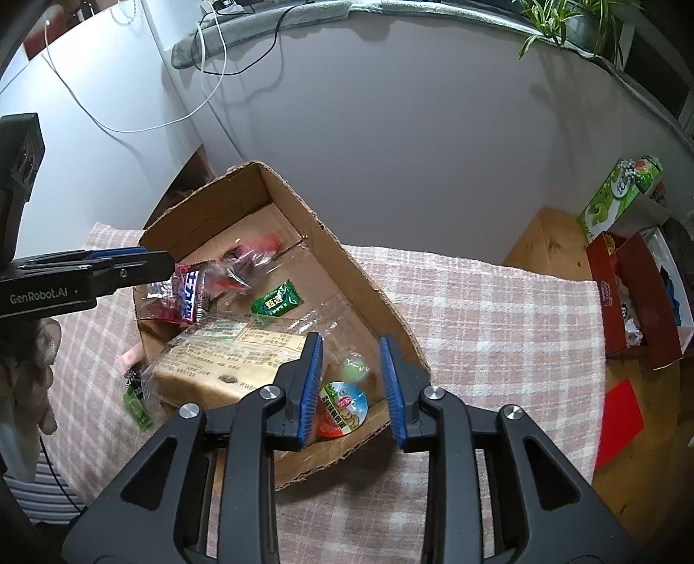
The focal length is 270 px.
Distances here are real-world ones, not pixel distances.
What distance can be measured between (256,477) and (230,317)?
17.4cm

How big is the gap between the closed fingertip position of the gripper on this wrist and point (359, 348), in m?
0.08

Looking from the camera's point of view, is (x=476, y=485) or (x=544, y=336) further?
(x=544, y=336)

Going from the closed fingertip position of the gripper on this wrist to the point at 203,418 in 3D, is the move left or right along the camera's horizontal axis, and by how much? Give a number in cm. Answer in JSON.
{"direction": "left", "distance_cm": 4.5}

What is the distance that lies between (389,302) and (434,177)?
53.9cm

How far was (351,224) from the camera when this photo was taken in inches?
32.97

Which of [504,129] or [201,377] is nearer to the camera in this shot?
[201,377]

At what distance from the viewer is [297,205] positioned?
0.729 ft

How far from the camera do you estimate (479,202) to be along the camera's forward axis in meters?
0.63

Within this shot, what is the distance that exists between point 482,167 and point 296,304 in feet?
1.79

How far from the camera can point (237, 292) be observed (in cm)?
23.9

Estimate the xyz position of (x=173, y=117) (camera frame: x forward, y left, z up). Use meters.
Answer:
(0.483, 0.443, 0.399)

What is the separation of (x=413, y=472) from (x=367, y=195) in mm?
661

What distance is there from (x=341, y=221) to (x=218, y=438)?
802 mm

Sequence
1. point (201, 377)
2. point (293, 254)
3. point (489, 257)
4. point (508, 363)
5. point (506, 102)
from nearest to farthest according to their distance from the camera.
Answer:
point (201, 377) → point (508, 363) → point (293, 254) → point (506, 102) → point (489, 257)

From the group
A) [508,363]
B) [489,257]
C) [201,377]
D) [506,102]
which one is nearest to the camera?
[201,377]

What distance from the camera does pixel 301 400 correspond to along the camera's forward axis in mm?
78

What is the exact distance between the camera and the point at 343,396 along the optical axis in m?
0.17

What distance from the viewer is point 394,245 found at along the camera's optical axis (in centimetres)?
88.5

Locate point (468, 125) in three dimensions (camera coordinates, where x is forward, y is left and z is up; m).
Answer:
(0.452, -0.249, 0.308)

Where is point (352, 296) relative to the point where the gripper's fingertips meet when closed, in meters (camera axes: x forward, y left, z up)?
(0.086, -0.003, 0.019)

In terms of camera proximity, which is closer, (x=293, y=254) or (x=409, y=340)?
(x=409, y=340)

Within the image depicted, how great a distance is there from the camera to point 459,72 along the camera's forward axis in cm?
35.5

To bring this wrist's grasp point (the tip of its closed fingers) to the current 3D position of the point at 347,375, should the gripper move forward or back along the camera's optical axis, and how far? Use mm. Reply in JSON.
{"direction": "forward", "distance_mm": 71}

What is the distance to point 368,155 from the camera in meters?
0.59

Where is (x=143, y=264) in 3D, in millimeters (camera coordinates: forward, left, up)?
(122, 119, 6)

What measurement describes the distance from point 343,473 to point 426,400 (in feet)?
0.50
